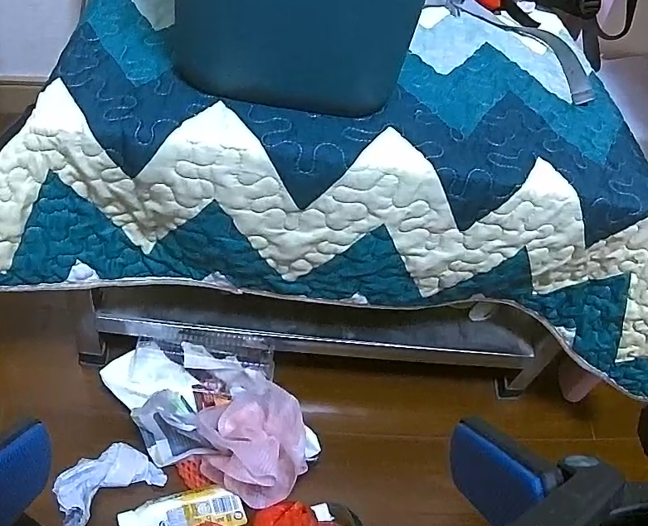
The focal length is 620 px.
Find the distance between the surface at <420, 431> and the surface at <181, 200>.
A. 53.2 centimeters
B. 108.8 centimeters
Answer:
A
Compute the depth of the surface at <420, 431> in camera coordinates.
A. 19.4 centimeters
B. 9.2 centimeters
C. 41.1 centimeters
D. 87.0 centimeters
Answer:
D
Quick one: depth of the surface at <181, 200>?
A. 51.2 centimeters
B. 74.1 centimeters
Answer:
A
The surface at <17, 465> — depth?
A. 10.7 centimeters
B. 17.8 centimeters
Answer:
A
